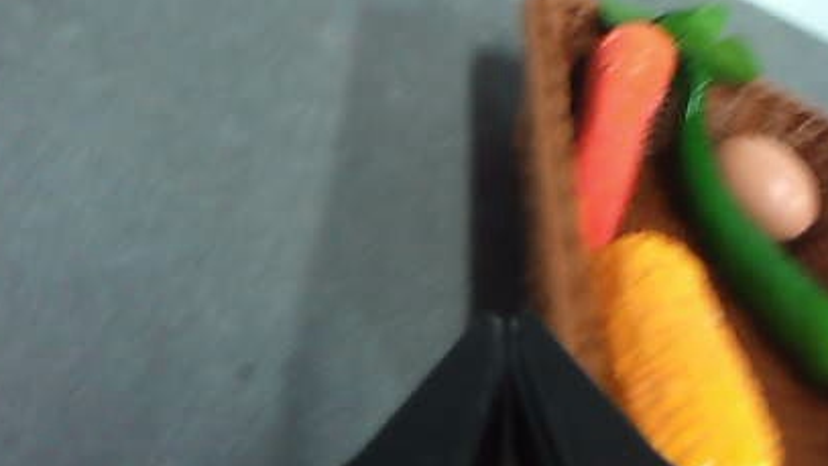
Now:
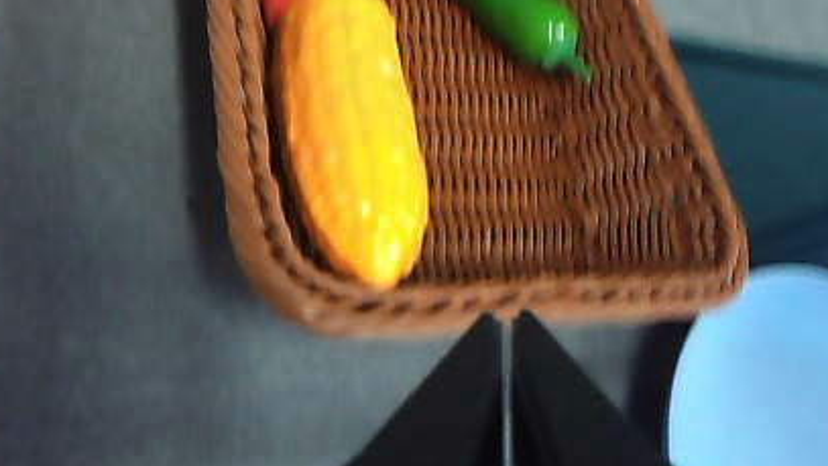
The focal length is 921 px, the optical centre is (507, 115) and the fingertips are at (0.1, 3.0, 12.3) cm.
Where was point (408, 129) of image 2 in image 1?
[741, 384]
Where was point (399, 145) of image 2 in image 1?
[745, 396]
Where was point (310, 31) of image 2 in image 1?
[629, 271]
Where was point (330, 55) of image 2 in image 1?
[658, 295]
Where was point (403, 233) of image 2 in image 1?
out of view
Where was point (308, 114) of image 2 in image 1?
[640, 346]
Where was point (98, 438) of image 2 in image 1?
out of view
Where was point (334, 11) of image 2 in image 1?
[653, 257]
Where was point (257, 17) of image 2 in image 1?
[579, 246]
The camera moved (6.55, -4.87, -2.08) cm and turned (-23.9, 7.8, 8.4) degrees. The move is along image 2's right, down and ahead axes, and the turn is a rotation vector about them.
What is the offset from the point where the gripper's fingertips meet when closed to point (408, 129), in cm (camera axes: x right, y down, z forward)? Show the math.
Match in image 1: (741, 384)
Lens distortion: small
With the camera's turn undone = (741, 384) rotated by (23.9, -7.8, -8.4) degrees = (613, -35)
Disparity in x = 613 - 408 = 205 px
Pixels from centre = 613 - 507 = 106 px
Depth = (focal length * move right - pixels from centre * move ahead) / disparity = (921 * 6.55 - 106 * (-2.08)) / 205 = (6032.55 - (-220.48)) / 205 = 6253.03 / 205 = 30.5 cm
Right of the camera = (x - centre x) * depth / focal length = (408 - 507) * 30.5 / 921 = -3.3 cm
Down from the camera = (y - centre y) * depth / focal length = (129 - 115) * 30.5 / 921 = 0.5 cm
From the fingertips = (right, down, depth) - fingertips = (-3.3, 0.5, 30.5) - (0.1, 3.0, 12.3) = (-3.4, -2.5, 18.2) cm
Between the fingers? no
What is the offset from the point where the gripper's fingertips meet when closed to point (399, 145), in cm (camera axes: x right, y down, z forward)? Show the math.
Match in image 1: (745, 396)
Lens distortion: small
With the camera's turn undone = (745, 396) rotated by (23.9, -7.8, -8.4) degrees = (617, -25)
Disparity in x = 617 - 399 = 218 px
Pixels from centre = 617 - 507 = 110 px
Depth = (focal length * move right - pixels from centre * move ahead) / disparity = (921 * 6.55 - 110 * (-2.08)) / 218 = (6032.55 - (-228.8)) / 218 = 6261.35 / 218 = 28.7 cm
Right of the camera = (x - centre x) * depth / focal length = (399 - 507) * 28.7 / 921 = -3.4 cm
Down from the camera = (y - centre y) * depth / focal length = (145 - 115) * 28.7 / 921 = 0.9 cm
From the fingertips = (right, down, depth) - fingertips = (-3.4, 0.9, 28.7) - (0.1, 3.0, 12.3) = (-3.5, -2.1, 16.4) cm
Between the fingers? no
